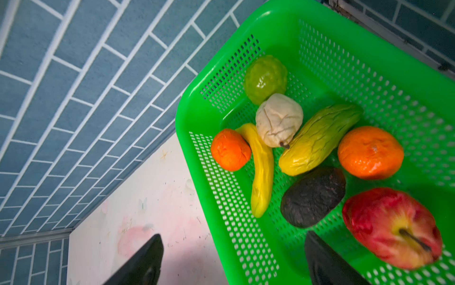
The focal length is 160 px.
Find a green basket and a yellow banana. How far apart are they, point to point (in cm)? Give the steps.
Green basket: at (342, 64), depth ≈ 20.5 cm
Yellow banana: at (263, 155), depth ≈ 26.3 cm
Offset across the image ≈ 14.4 cm
Depth offset = 26.3 - 20.5 = 5.8 cm
Distance = sqrt(offset across the image^2 + depth offset^2) = sqrt(14.4^2 + 5.8^2) = 15.5 cm
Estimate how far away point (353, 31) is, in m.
0.172
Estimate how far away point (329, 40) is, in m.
0.200
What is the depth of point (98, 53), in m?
0.267
